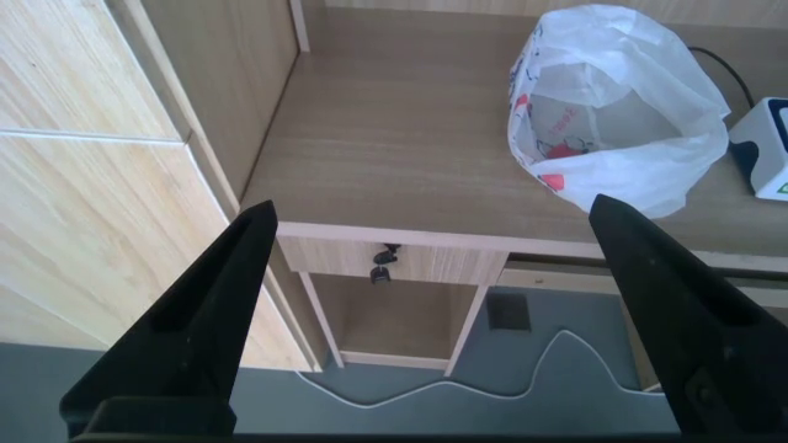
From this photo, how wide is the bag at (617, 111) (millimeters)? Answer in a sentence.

The bag at (617, 111) measures 244 mm across.

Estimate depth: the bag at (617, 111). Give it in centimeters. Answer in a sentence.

The distance from the camera to the bag at (617, 111) is 56.0 cm.

